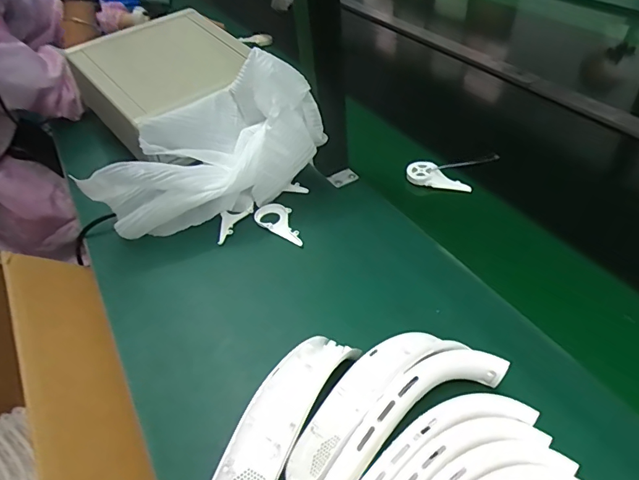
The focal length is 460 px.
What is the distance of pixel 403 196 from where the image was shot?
675 millimetres

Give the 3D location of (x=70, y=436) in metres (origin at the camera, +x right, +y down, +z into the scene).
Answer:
(-0.230, 0.181, 0.425)

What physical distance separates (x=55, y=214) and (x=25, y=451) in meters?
0.47

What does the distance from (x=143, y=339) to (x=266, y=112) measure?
319mm

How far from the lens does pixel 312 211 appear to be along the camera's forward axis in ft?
2.15

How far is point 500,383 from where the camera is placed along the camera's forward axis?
1.373 feet

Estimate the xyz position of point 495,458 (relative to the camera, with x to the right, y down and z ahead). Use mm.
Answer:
(133, 165, 348)

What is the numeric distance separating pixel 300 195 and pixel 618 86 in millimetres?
1636

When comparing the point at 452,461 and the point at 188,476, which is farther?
the point at 188,476

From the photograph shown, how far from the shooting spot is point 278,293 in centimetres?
54.7

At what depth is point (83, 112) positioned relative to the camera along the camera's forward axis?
881 millimetres

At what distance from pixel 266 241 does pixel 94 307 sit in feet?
0.74

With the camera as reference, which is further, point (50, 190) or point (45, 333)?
point (50, 190)

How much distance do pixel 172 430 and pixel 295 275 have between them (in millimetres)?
217

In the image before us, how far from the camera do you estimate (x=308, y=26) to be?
0.54m

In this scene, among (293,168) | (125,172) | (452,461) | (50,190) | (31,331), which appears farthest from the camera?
(50,190)

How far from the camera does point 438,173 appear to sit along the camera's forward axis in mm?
672

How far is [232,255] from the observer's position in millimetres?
604

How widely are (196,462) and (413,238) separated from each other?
1.177 ft

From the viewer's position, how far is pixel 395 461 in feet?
1.16

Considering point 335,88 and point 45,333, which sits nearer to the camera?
point 45,333

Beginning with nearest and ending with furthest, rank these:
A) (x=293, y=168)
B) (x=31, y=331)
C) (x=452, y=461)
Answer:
(x=452, y=461), (x=31, y=331), (x=293, y=168)

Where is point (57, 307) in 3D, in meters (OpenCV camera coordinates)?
(-0.304, 0.078, 0.534)
